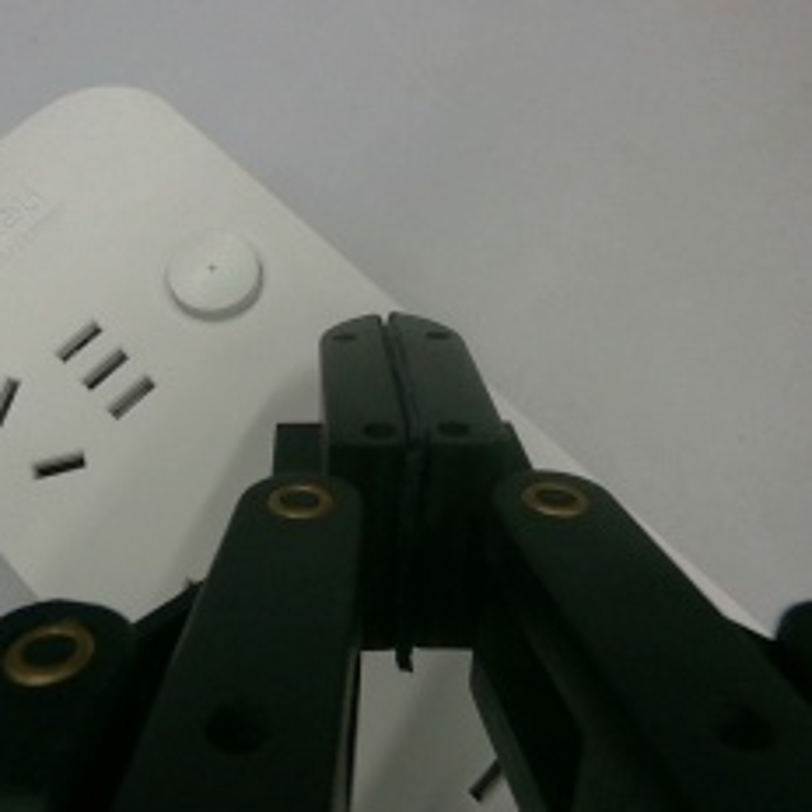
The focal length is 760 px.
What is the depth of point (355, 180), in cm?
16.0
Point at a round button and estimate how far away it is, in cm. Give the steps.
Pixel: (215, 264)
Opposite edges: (169, 276), (260, 276)
Size in pixels = 260 - 169 = 91 px
Physical size ≈ 1.4 cm
Distance from the camera = focal length · physical size / size in pixels = 760 · 1.4 / 91 = 11.7 cm
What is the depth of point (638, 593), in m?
0.062
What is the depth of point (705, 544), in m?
0.134
